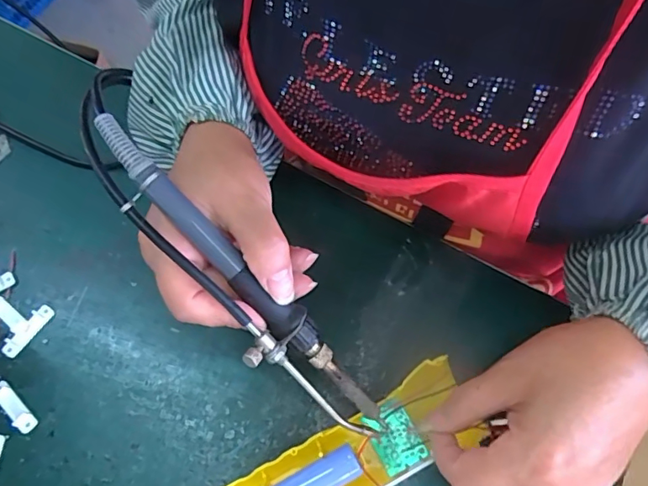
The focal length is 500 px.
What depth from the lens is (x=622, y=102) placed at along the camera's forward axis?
0.200m

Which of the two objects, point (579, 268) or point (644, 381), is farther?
point (579, 268)

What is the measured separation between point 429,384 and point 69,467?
0.218 m

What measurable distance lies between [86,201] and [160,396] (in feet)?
0.515

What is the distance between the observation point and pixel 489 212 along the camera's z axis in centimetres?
25.8

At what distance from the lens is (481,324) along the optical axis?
1.089 ft

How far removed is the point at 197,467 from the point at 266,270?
0.470 ft

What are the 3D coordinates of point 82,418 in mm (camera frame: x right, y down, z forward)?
(-147, 107, 312)

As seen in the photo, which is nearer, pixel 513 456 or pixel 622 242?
pixel 513 456

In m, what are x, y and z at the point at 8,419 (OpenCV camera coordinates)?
(-0.192, 0.108, 0.313)

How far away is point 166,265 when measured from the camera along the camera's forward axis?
23.5 centimetres

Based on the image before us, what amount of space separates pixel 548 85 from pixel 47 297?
0.326m

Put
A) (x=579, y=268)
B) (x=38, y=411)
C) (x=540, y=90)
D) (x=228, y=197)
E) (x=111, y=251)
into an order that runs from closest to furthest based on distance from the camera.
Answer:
(x=540, y=90) < (x=228, y=197) < (x=579, y=268) < (x=38, y=411) < (x=111, y=251)

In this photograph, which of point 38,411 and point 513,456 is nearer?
point 513,456

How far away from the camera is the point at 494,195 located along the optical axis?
24.8 centimetres

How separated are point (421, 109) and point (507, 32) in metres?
0.058

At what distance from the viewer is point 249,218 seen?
24.3cm

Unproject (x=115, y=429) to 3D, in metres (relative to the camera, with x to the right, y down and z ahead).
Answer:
(-0.126, 0.113, 0.310)

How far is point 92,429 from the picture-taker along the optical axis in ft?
1.015

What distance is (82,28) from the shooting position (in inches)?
56.77

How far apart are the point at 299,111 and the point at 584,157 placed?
151mm

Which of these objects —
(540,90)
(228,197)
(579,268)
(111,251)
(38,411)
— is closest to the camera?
(540,90)

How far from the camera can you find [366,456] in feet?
0.926
